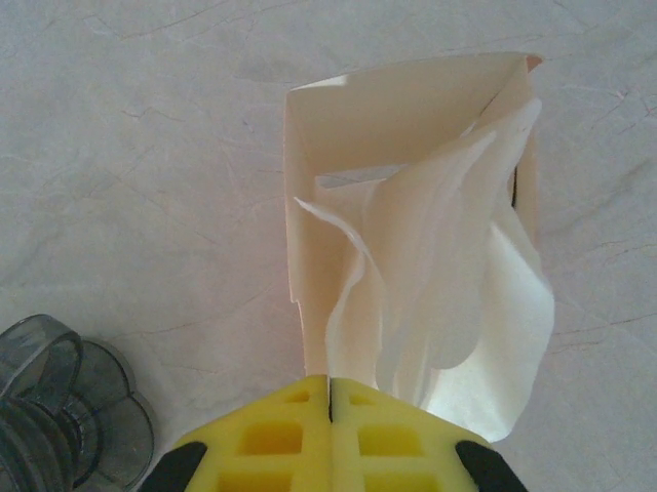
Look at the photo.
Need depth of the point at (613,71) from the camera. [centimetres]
19 cm
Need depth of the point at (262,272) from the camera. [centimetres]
19 cm
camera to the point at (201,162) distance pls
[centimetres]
19 cm
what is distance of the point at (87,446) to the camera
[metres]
0.18 m
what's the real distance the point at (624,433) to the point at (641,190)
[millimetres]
112 mm
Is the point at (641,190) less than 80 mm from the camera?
no
